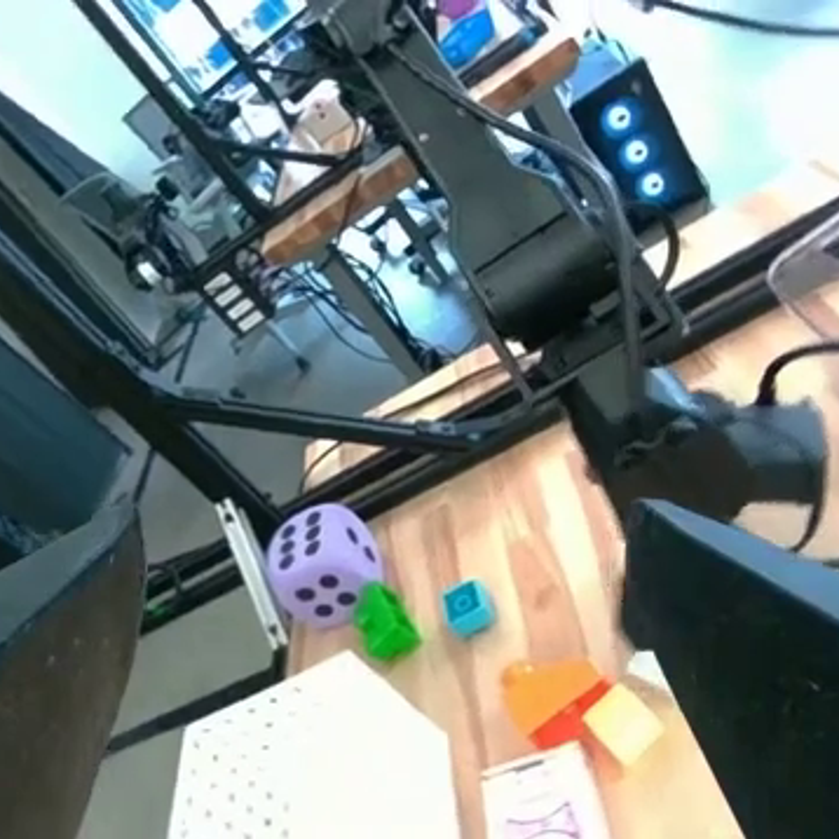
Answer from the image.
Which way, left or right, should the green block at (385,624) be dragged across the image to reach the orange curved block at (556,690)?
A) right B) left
A) right
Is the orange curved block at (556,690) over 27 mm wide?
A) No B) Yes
B) Yes
